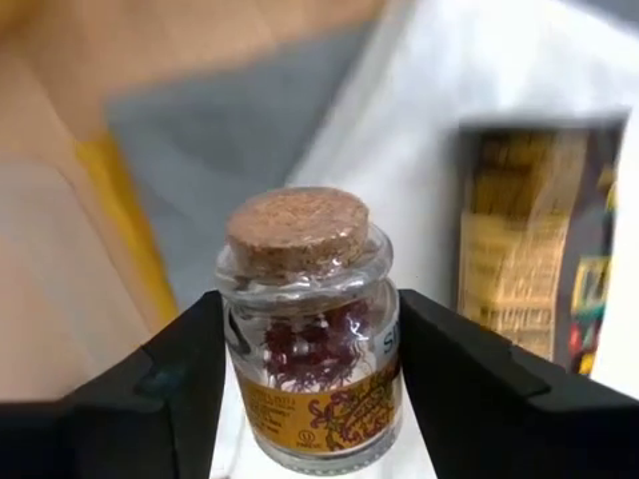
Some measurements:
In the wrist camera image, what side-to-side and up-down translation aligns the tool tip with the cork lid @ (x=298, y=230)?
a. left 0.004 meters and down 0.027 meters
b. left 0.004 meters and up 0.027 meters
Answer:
b
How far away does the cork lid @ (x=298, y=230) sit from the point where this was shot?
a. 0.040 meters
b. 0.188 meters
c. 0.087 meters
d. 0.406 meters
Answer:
c
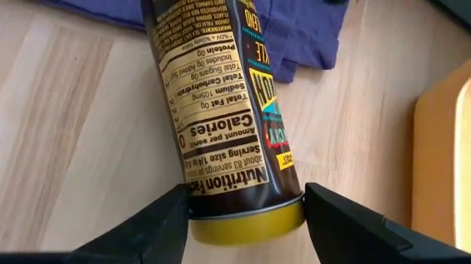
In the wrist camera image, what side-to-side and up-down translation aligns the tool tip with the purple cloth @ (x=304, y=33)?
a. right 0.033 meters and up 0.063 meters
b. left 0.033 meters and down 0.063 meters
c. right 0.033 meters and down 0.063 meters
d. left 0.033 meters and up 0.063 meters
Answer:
a
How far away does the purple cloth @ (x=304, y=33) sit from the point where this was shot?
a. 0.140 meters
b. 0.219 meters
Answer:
a
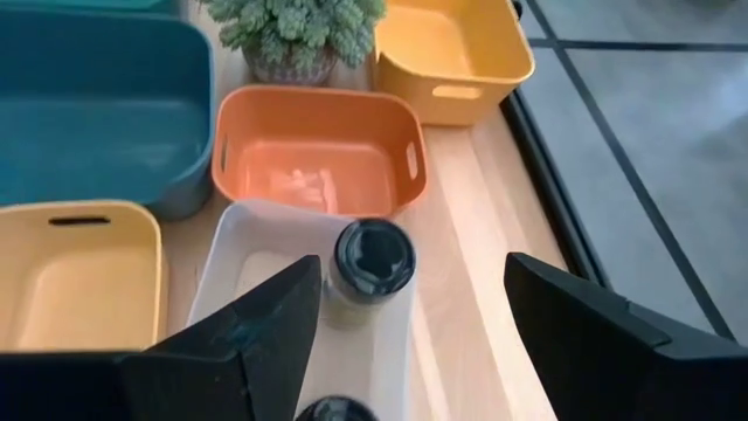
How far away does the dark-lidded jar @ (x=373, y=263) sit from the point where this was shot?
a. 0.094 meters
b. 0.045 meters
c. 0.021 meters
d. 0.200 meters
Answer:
d
